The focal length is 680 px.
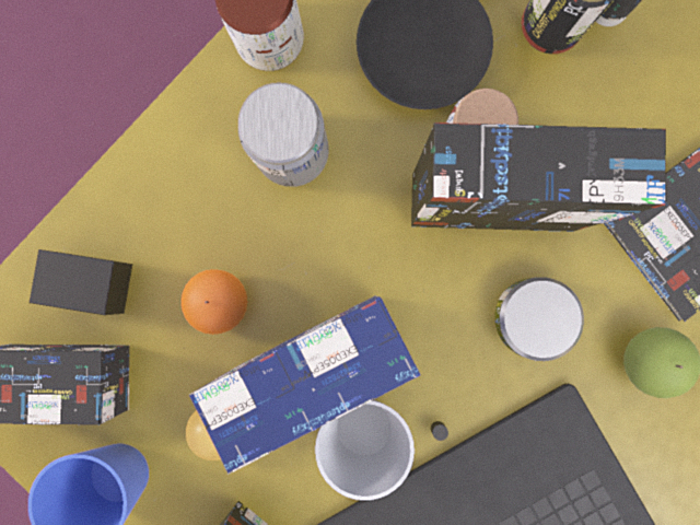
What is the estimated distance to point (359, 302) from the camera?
723 mm

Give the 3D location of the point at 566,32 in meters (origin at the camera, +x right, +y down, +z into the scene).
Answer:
(0.211, -0.225, 0.666)

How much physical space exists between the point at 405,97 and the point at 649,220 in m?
0.285

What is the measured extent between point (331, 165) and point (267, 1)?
7.10 inches

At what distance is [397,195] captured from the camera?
2.389 ft

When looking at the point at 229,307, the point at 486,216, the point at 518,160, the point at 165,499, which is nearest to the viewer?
the point at 518,160

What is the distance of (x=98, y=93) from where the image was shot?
1.546 metres

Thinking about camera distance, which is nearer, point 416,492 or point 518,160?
point 518,160

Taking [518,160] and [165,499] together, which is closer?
[518,160]

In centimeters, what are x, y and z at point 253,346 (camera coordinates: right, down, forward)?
(-10.3, 8.9, 72.3)

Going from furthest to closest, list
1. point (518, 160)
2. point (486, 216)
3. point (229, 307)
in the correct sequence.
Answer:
point (229, 307) → point (486, 216) → point (518, 160)

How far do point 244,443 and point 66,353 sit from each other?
0.794 feet

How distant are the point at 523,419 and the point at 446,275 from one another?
168mm

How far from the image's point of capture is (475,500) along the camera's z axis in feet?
2.297

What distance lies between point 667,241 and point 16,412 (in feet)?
2.193

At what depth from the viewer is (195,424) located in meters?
0.670

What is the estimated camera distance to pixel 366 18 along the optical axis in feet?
2.343

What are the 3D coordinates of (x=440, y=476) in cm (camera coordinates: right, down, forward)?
(9.3, 22.0, 70.2)

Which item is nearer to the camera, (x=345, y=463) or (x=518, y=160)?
(x=518, y=160)

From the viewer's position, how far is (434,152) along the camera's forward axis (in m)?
0.507

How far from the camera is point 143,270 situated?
72.9cm

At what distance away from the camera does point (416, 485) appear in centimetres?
70.2

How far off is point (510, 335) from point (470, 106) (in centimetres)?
23.0
